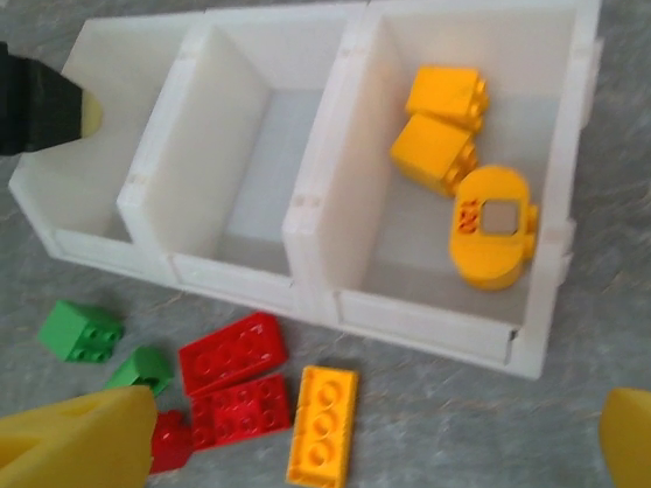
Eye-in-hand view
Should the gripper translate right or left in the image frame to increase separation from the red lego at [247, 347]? right
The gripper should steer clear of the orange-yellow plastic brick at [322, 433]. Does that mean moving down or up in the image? up
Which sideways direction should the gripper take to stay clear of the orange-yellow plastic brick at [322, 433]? right
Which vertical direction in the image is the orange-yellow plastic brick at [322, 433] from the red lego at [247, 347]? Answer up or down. down
